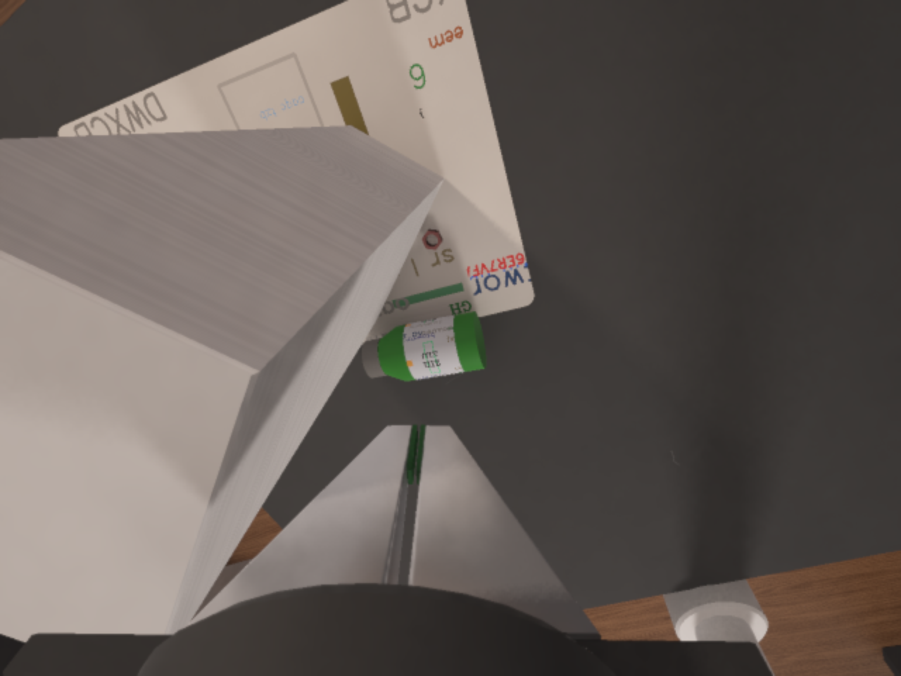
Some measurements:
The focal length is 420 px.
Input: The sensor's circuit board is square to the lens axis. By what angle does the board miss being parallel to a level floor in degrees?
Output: 28°
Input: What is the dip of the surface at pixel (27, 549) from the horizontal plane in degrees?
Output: 0°
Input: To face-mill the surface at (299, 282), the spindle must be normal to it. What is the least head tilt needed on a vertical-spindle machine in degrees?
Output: 90°
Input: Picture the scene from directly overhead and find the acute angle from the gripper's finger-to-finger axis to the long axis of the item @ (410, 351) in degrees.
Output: 14°
